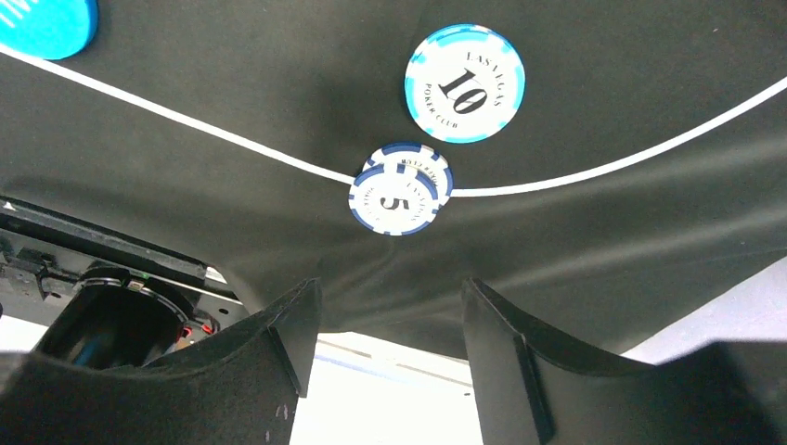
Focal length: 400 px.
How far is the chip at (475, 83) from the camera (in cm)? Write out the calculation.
Actual span: about 4.0 cm
Edge pixels: (405, 83), (524, 83)
Span in pixels = 524 - 405 = 119 px
Depth = focal length * actual span / span in pixels = 400 * 4.0 / 119 = 13.4 cm
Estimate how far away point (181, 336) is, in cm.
26.5
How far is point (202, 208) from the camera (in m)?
0.198
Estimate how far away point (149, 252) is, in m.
0.235
